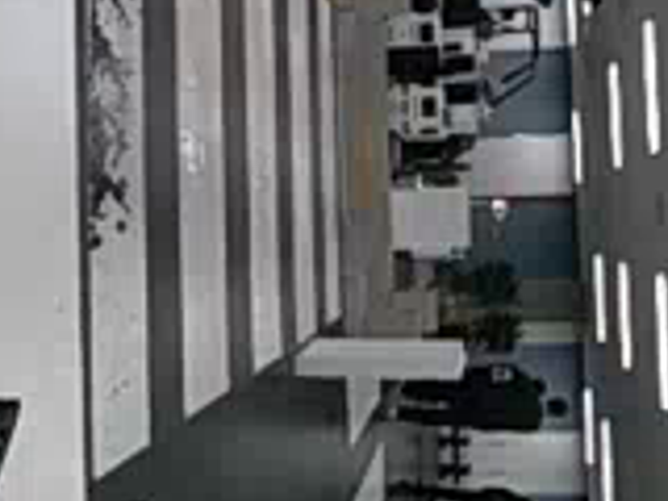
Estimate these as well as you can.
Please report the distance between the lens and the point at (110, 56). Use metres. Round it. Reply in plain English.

From where the picture was taken, the point at (110, 56) is about 2.60 metres away.

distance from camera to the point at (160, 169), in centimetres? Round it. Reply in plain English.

From the lens, the point at (160, 169) is about 298 centimetres away.

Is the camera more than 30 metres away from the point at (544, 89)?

nope

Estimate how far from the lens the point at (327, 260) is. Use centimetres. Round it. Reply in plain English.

The point at (327, 260) lies at roughly 604 centimetres from the camera.

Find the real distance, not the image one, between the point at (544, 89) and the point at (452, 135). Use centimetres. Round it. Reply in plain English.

The estimated distance from the point at (452, 135) to the point at (544, 89) is 350 centimetres.

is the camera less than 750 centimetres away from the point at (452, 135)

nope

